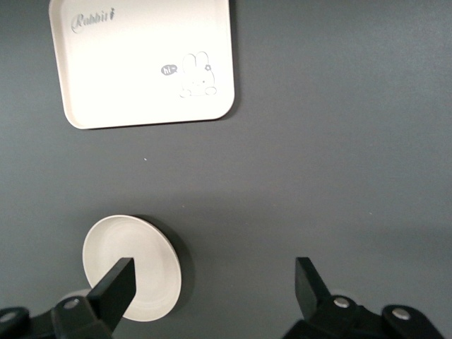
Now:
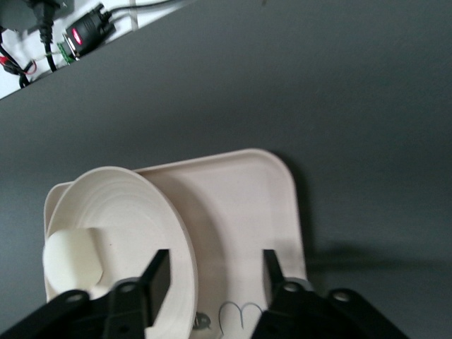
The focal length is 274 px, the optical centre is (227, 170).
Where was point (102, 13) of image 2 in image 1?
out of view
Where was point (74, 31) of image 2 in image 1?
out of view
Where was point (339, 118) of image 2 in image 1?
out of view
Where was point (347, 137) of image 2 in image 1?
out of view
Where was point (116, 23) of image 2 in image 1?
out of view
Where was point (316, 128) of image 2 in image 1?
out of view
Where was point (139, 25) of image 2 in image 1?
out of view
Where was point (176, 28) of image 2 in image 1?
out of view
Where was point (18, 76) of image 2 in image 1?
out of view
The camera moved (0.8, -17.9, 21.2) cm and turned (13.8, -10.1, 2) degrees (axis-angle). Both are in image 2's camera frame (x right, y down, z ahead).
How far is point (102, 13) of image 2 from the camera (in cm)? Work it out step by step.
In image 1: out of view, so can't triangulate
Estimated depth ≈ 31.6 cm
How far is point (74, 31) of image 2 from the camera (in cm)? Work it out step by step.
In image 1: out of view, so can't triangulate
Estimated depth ≈ 31.6 cm
